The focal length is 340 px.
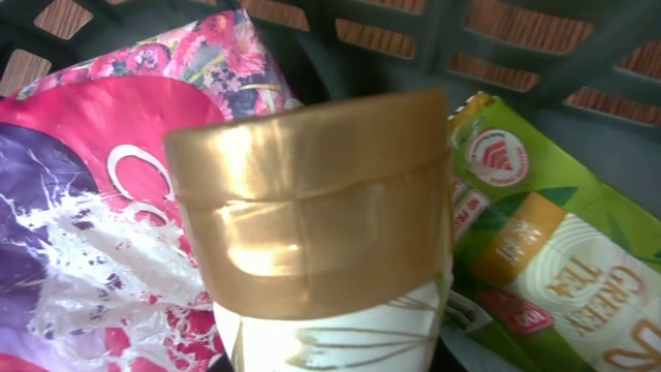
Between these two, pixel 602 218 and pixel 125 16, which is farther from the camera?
pixel 125 16

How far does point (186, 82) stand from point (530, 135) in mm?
89

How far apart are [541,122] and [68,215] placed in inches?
5.45

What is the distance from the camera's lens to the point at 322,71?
12.3 cm

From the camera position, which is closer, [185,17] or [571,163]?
[571,163]

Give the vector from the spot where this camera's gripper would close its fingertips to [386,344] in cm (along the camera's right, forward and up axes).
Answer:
(1.0, -3.9, 0.7)

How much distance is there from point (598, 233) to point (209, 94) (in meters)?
0.100

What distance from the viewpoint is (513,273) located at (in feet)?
0.266

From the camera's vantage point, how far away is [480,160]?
0.087 metres

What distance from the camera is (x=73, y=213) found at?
0.088m

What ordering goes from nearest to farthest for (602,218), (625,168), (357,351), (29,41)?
(357,351)
(602,218)
(625,168)
(29,41)

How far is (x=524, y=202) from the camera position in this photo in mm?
83

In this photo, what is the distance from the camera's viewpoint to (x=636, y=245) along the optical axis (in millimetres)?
76

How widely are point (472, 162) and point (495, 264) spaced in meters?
0.026

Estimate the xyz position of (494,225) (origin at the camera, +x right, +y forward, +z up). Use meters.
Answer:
(0.041, 0.084, -0.010)

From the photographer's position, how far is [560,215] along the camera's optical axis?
0.264 ft

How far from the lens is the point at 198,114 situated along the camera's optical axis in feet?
0.279

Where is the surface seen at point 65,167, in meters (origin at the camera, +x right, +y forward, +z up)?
(-0.070, 0.088, 0.005)

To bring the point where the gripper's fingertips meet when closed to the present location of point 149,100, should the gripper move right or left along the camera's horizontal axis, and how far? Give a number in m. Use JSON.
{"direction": "left", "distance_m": 0.046}

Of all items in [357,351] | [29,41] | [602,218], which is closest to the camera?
[357,351]

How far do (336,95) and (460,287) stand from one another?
7.8 centimetres

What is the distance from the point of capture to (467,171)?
88 millimetres

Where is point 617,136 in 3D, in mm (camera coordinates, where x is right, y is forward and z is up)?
(86, 100, 15)

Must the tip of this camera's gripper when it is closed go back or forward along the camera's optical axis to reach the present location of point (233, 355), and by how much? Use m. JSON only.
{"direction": "back", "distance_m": 0.034}

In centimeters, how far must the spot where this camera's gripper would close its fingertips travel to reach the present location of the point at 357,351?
4.1

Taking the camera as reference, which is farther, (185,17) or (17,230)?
(185,17)

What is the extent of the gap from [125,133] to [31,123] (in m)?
0.027
